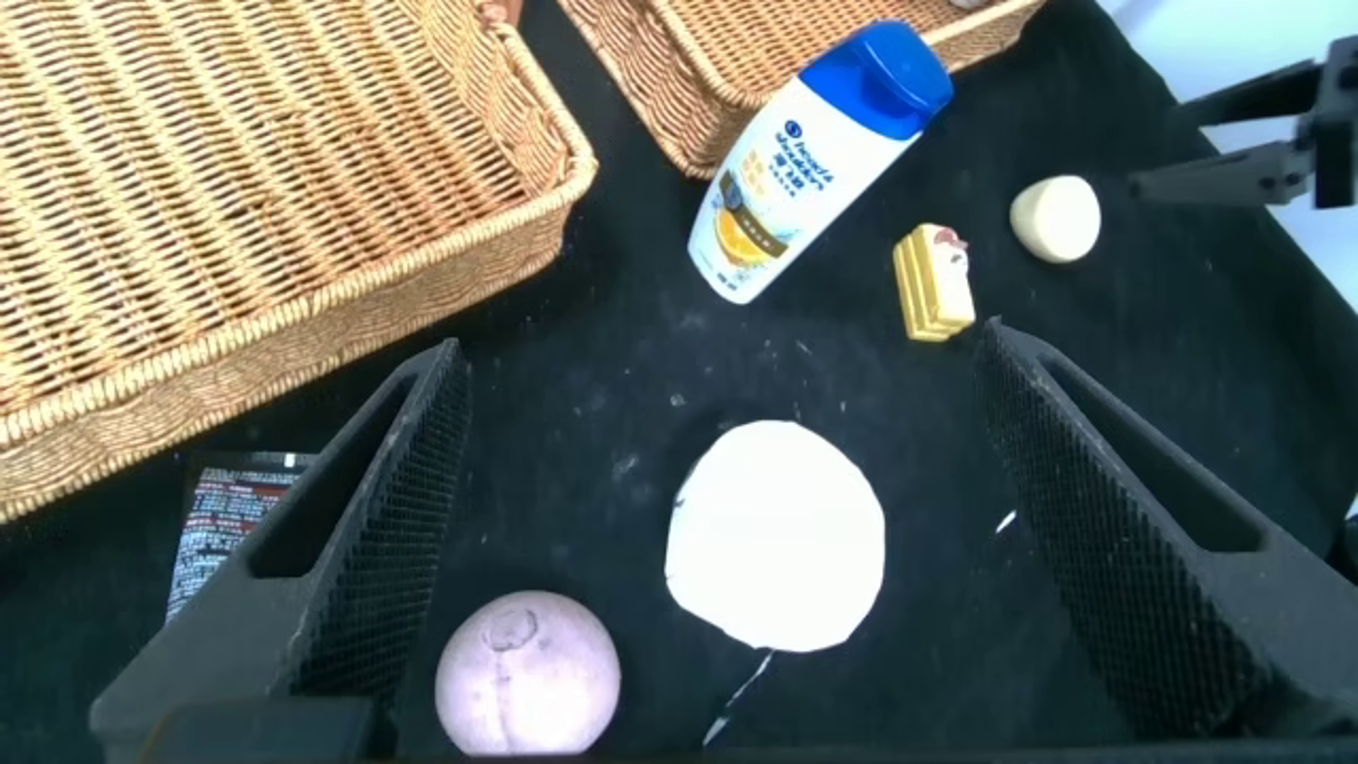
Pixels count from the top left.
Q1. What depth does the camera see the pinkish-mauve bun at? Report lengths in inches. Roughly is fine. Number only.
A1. 10

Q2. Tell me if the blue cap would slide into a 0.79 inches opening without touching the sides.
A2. Nope.

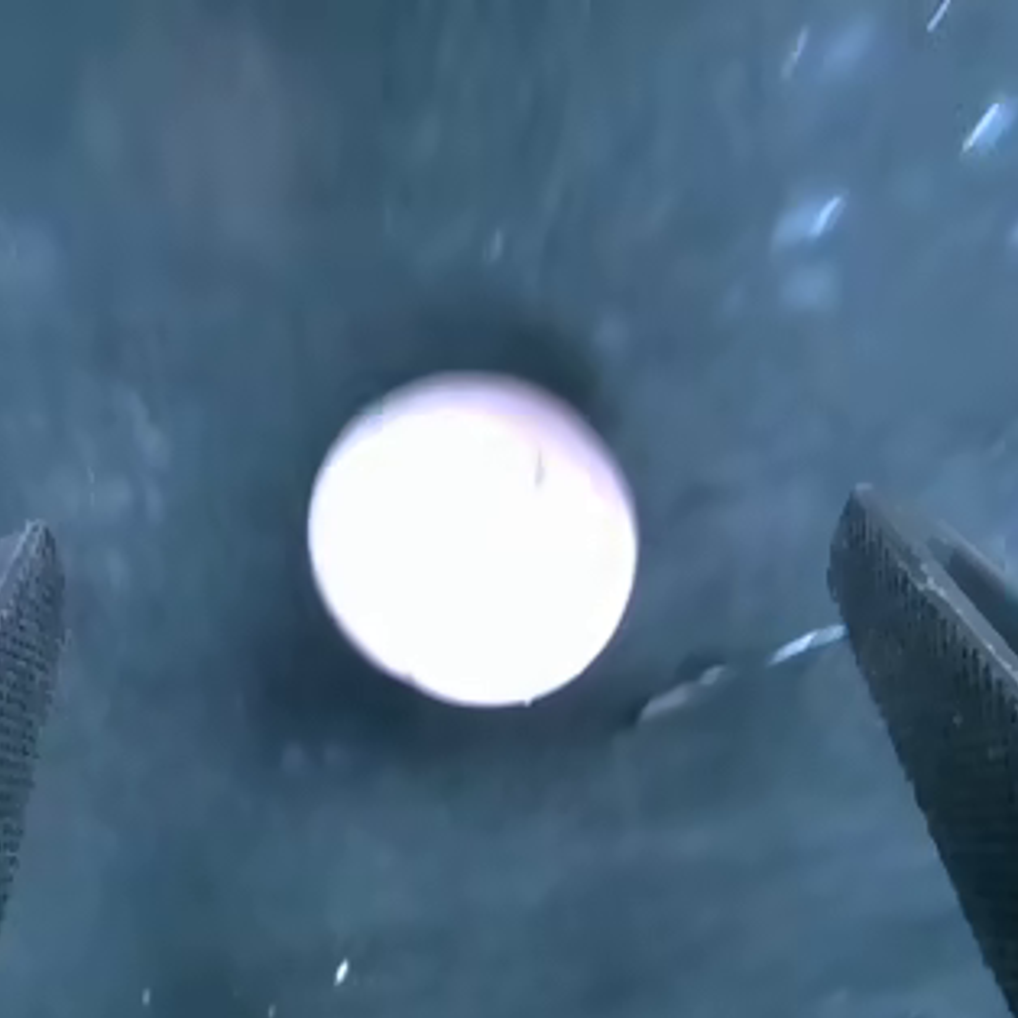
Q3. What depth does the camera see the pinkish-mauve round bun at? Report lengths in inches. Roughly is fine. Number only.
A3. 8

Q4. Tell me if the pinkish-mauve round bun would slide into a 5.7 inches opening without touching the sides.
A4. Yep.

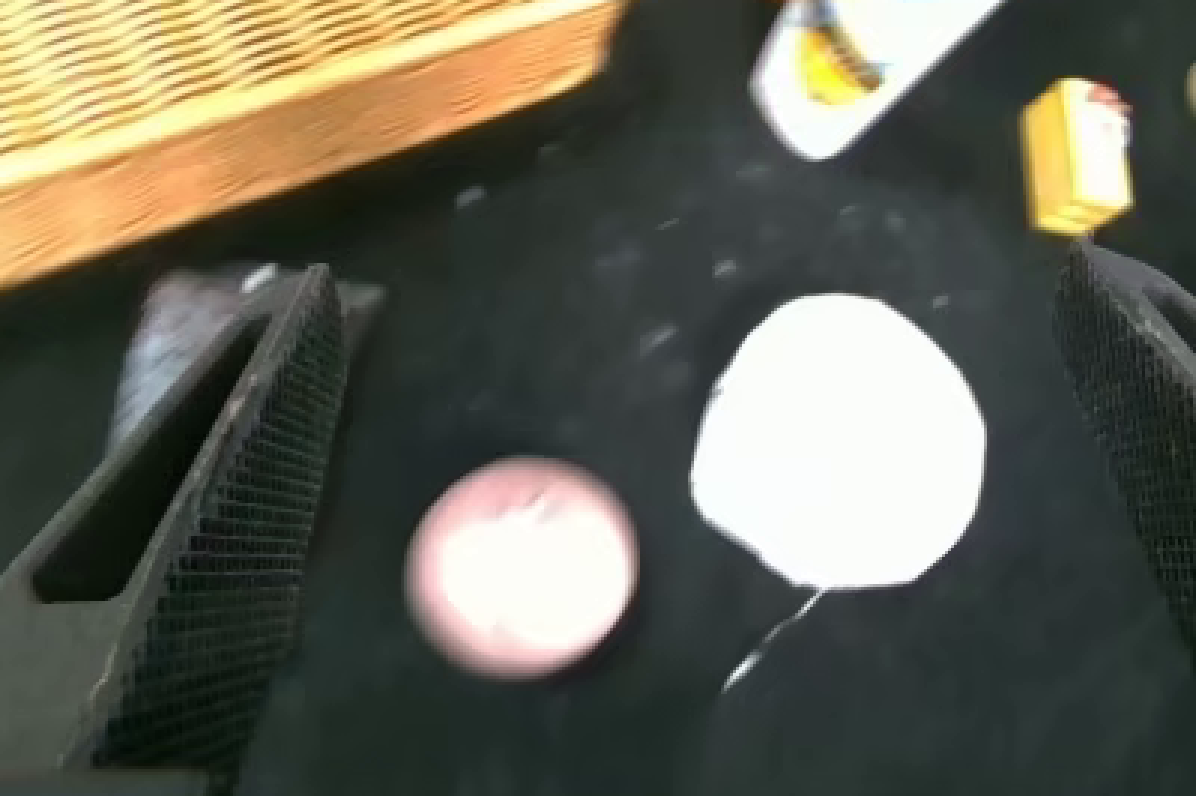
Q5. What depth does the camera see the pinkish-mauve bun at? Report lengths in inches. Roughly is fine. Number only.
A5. 11

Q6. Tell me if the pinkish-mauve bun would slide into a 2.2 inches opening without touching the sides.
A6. Nope.

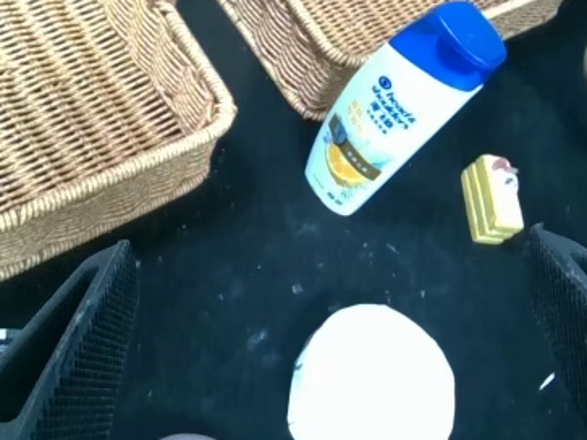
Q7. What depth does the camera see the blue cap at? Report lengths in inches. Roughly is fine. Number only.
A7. 10

